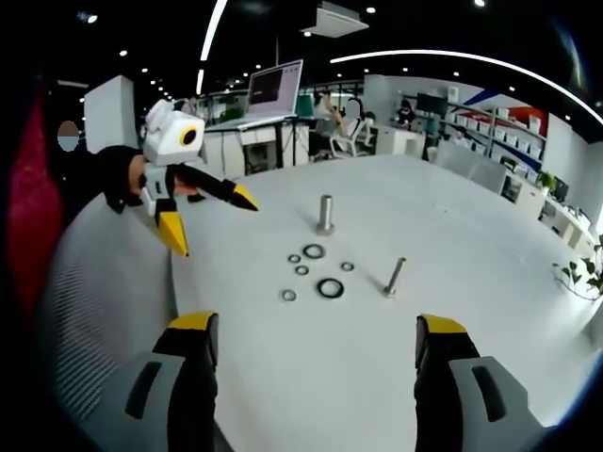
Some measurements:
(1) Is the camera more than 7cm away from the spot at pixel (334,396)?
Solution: yes
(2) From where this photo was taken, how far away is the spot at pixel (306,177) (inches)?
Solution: 23.2in
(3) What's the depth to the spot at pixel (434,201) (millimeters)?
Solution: 481mm
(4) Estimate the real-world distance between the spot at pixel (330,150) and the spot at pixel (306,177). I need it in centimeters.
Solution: 192.9cm
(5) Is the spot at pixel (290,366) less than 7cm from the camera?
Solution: no
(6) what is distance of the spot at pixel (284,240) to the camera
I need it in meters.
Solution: 0.326m
